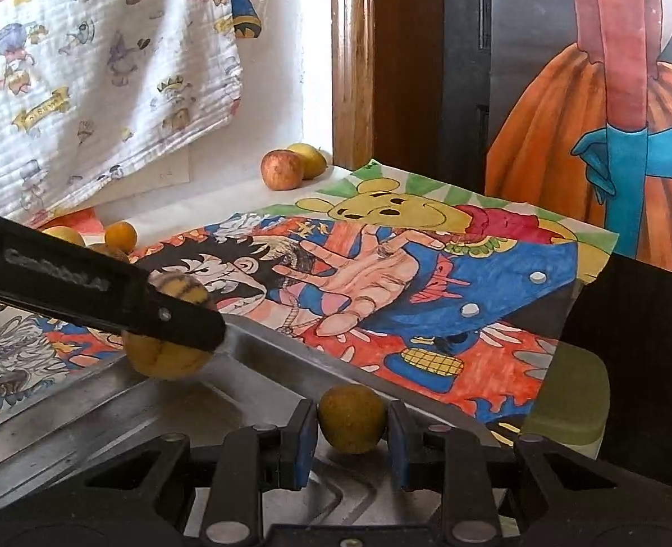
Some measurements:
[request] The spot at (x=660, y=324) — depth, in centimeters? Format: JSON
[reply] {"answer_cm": 56.6}
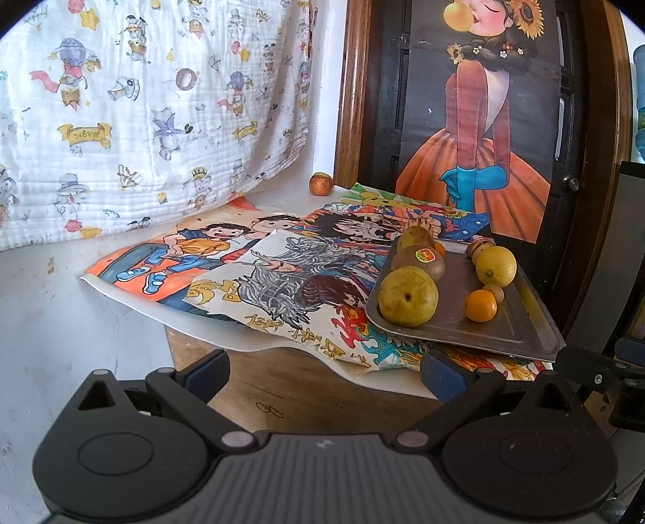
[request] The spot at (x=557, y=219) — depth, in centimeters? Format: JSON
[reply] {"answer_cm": 85.7}
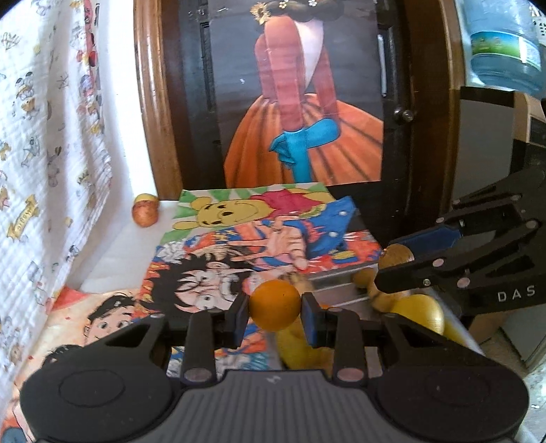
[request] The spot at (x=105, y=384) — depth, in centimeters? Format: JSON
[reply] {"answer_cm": 4.3}
